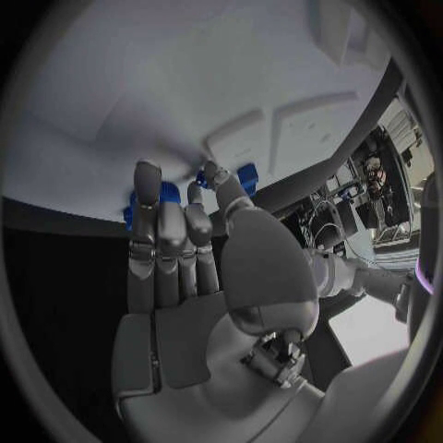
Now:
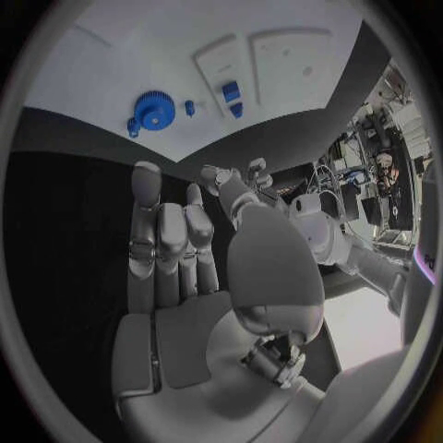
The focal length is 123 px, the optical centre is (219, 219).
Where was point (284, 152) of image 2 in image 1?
[285, 197]
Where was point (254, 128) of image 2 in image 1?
[260, 190]
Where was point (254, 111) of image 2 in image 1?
[264, 180]
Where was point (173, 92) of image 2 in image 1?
[178, 181]
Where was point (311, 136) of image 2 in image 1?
[312, 179]
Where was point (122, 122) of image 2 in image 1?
[116, 211]
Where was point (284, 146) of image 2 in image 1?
[286, 193]
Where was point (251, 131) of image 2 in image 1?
[257, 192]
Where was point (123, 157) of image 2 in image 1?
[120, 234]
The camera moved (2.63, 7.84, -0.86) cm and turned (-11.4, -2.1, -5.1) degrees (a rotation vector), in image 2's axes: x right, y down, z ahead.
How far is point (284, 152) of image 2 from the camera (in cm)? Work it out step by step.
In image 1: (285, 197)
Lens distortion: too large to triangulate
Depth: about 40.0 cm
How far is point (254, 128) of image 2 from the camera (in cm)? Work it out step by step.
In image 1: (260, 190)
Lens distortion: too large to triangulate
Depth: about 25.6 cm
